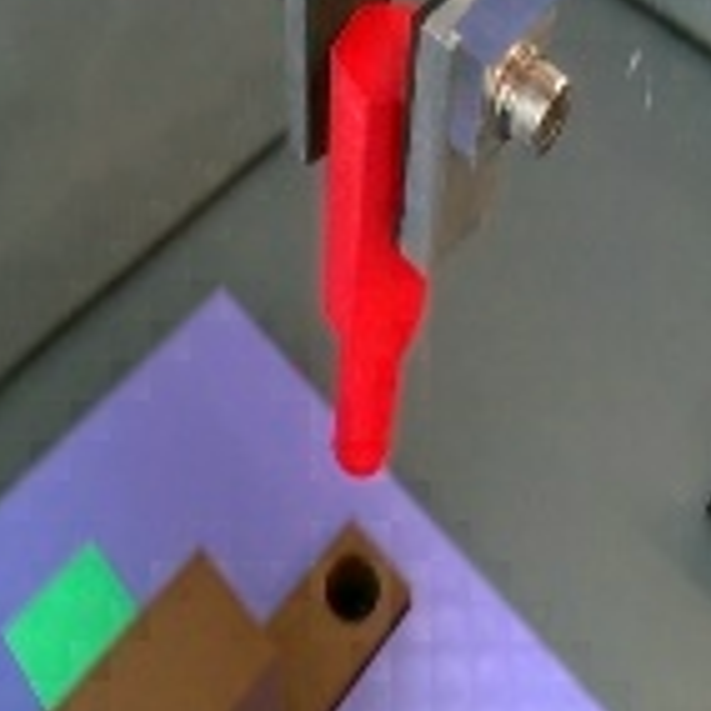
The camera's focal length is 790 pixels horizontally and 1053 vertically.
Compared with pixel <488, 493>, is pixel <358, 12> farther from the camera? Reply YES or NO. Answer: NO
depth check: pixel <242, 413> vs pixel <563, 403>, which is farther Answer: pixel <563, 403>
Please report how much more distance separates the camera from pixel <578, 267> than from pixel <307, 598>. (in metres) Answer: 0.158 metres
